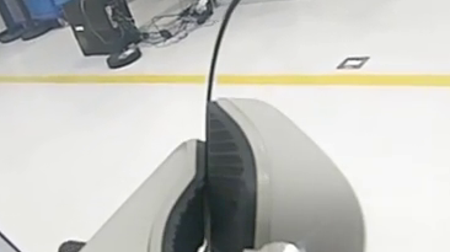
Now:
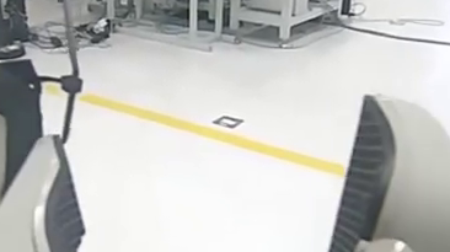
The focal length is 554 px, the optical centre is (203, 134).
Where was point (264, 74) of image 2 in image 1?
[379, 0]
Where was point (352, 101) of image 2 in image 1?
out of view
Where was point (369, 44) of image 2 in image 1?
out of view
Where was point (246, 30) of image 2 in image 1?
out of view
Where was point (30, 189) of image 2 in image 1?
moved
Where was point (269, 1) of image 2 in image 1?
out of view
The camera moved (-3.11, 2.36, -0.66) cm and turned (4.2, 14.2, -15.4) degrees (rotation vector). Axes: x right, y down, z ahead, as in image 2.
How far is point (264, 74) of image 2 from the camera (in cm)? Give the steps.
Match in image 1: (379, 0)
Lens distortion: small
With the camera's turn undone = (379, 0) rotated by (-4.2, -14.2, 15.4) degrees = (258, 78)
Parallax in x = 258 - 264 = -6 px, too small to triangulate
Depth ≈ 324.8 cm
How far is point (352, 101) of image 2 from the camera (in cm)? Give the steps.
Match in image 1: out of view, so can't triangulate
Depth ≈ 290.4 cm
